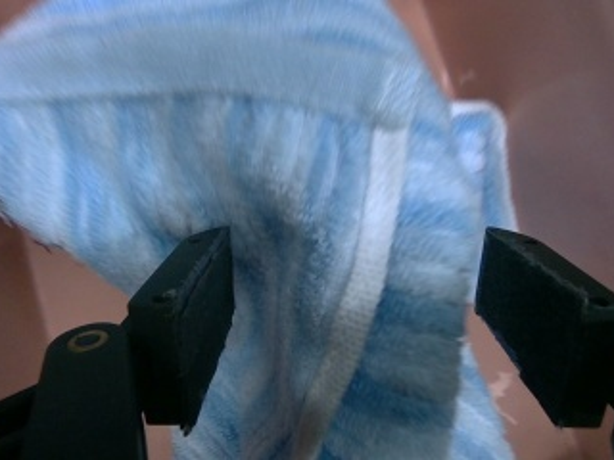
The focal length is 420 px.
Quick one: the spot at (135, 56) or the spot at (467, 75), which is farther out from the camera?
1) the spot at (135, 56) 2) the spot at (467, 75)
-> 2) the spot at (467, 75)
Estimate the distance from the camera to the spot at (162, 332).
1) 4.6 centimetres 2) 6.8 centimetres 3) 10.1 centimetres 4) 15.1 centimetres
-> 2) 6.8 centimetres
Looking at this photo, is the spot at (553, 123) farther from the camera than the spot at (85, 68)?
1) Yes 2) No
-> 1) Yes
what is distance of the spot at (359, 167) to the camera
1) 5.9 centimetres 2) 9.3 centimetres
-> 2) 9.3 centimetres
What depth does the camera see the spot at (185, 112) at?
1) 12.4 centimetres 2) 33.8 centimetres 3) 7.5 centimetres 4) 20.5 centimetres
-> 1) 12.4 centimetres
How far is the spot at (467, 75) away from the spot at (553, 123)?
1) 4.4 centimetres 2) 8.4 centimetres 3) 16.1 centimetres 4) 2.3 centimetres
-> 1) 4.4 centimetres
